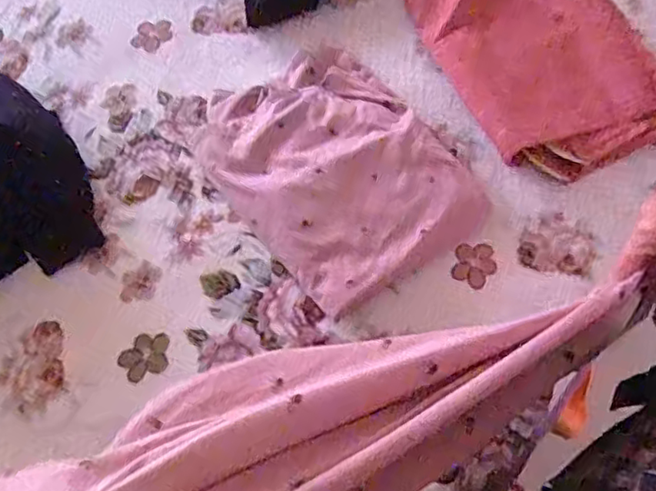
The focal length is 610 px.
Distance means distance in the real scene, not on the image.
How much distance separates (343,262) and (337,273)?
0.59 inches

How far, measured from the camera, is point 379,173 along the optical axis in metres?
0.74

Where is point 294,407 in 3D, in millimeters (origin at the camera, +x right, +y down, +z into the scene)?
(-21, 101, 380)

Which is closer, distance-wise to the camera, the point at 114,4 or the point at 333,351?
the point at 333,351

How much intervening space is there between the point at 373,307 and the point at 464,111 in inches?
11.50

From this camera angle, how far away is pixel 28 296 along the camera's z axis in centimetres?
72.7

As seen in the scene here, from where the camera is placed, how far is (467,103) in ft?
2.62

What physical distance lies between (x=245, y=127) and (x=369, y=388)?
45.9 cm

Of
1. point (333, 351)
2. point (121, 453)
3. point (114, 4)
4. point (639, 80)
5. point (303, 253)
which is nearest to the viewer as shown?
point (121, 453)

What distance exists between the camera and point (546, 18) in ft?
2.71

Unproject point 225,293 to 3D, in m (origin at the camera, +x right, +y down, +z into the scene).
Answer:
(-0.120, 0.056, 0.719)

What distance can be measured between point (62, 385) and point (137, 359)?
0.287 ft

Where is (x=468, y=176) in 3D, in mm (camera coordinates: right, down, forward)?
(170, -84, 742)

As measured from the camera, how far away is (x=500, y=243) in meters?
0.73

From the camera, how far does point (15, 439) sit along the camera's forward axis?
0.67 meters

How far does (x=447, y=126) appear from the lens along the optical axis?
791 mm

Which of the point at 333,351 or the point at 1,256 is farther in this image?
the point at 1,256

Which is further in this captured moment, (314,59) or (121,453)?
(314,59)

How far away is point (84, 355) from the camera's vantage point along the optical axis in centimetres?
69.6

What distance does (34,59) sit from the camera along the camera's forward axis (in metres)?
0.86

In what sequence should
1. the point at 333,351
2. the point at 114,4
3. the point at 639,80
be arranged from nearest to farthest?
the point at 333,351 < the point at 639,80 < the point at 114,4

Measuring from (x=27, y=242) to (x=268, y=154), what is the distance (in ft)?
1.00

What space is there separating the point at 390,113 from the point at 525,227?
0.22 m
